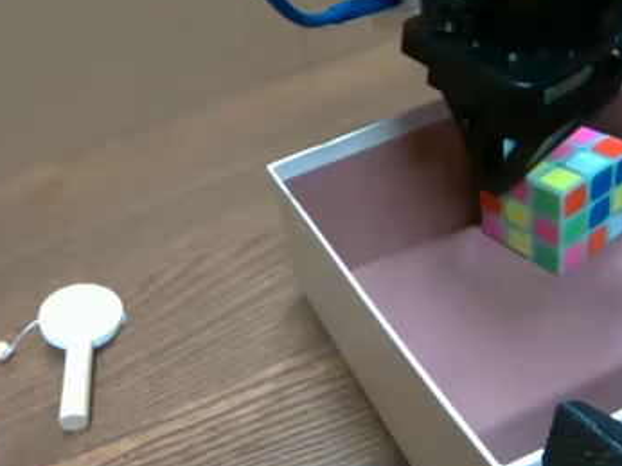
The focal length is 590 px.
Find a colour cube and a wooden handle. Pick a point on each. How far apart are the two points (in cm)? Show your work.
Colour cube: pixel (558, 218), depth ≈ 29.4 cm
Wooden handle: pixel (78, 353), depth ≈ 33.0 cm
Gap across the image ≈ 26.5 cm
Depth gap = 33.0 - 29.4 = 3.6 cm
Straight-line distance = √(gap across the image² + depth gap²) = √(26.5² + 3.6²) = 26.7 cm
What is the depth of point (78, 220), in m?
0.48
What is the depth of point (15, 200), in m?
0.54
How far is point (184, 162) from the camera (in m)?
0.52
